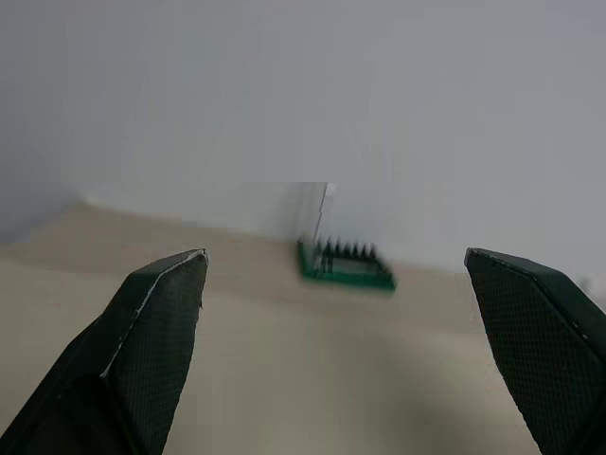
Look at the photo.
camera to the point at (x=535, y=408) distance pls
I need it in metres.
0.071 metres.

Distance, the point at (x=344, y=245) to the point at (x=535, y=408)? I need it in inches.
roughly 23.9 inches

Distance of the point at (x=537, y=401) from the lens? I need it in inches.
It's about 2.8 inches away.

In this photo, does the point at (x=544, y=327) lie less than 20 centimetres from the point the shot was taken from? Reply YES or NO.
YES

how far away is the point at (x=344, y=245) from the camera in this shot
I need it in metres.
Estimated at 0.677 metres.

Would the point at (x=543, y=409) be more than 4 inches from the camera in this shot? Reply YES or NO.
NO

